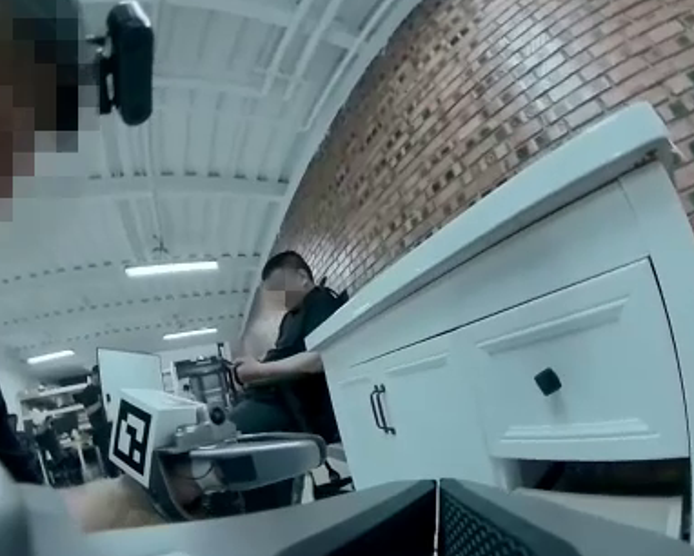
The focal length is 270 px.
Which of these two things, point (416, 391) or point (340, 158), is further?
point (340, 158)

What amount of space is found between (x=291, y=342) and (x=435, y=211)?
79.1cm

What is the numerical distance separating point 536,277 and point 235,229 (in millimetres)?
4238

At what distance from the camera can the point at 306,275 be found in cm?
129.9

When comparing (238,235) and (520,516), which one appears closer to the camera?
(520,516)

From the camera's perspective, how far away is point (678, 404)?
0.114 meters

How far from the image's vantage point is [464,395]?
385 mm

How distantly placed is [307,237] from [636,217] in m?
2.480

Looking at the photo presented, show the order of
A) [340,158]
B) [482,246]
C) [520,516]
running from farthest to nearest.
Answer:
1. [340,158]
2. [482,246]
3. [520,516]

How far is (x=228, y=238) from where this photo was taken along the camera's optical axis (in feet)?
13.840

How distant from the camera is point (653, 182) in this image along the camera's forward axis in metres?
0.160

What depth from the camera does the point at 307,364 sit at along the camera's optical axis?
100.8 cm

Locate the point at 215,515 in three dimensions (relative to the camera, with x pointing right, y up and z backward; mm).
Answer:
(-131, -189, -185)

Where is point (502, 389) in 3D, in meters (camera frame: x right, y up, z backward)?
(0.213, -0.153, -0.318)

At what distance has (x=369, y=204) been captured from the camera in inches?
60.94

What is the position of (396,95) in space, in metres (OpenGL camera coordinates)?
(0.196, 0.939, -1.336)

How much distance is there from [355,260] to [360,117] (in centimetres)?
88.9

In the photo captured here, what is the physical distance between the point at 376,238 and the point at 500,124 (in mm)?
824

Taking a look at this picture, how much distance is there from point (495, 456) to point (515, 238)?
0.339 metres

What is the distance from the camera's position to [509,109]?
760 mm

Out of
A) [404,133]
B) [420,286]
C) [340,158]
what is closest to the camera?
[420,286]

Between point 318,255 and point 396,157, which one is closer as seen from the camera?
point 396,157

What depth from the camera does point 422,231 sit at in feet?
3.773
